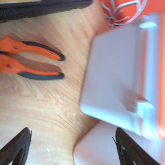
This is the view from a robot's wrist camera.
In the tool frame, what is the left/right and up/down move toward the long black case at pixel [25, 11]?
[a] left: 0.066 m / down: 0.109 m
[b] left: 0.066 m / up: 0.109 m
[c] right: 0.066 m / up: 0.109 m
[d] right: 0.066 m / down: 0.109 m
[b] left: 0.066 m / up: 0.109 m
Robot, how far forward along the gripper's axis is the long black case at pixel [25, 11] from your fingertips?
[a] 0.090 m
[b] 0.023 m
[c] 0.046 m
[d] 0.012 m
[a] 0.090 m
